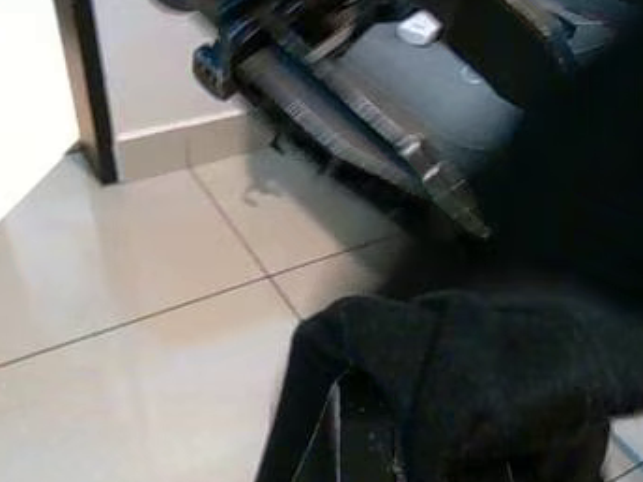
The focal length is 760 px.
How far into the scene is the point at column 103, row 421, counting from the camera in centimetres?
96.0 centimetres
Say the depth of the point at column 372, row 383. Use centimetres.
8.1 centimetres
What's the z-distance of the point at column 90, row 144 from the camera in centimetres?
130.6 centimetres
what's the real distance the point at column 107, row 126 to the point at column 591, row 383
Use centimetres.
126.2 centimetres
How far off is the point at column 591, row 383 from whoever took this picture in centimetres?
8.0 centimetres
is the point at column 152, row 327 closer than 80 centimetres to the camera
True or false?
False
